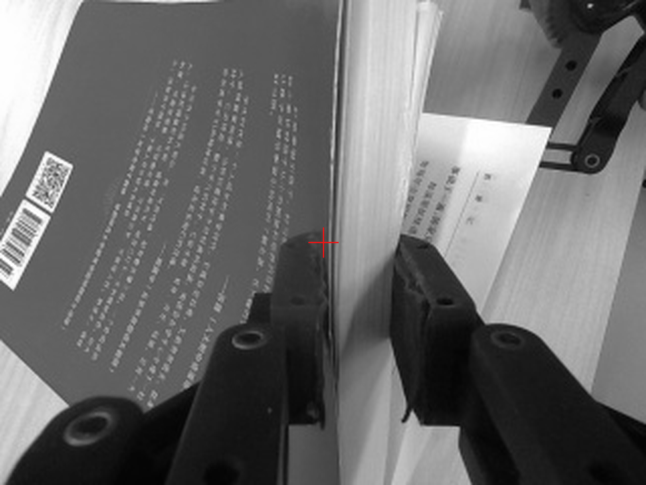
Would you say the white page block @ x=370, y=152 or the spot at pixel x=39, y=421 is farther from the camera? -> That would be the spot at pixel x=39, y=421.
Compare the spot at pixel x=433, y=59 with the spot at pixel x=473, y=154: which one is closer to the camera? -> I'd say the spot at pixel x=473, y=154.
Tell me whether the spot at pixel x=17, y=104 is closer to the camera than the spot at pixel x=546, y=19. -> No
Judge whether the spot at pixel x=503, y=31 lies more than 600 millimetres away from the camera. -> No
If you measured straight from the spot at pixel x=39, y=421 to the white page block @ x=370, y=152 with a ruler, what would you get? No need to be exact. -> Approximately 256 millimetres.
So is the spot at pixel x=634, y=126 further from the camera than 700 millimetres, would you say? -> No
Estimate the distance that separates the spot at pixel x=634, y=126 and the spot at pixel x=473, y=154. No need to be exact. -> It's about 157 millimetres.
